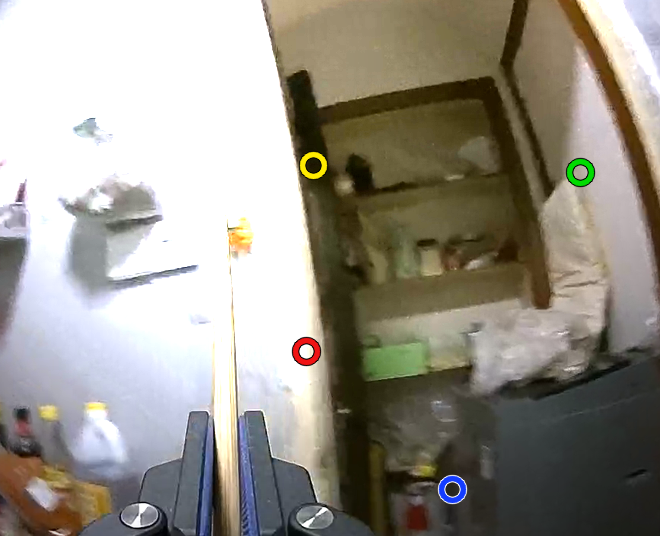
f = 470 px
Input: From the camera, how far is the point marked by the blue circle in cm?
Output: 148.6 centimeters
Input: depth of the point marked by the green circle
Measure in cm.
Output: 136.5 centimeters
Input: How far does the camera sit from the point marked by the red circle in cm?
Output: 71.5 centimeters
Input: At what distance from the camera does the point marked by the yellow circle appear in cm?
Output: 158.0 centimeters
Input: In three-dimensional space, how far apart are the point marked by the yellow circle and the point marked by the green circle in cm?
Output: 91.7 centimeters
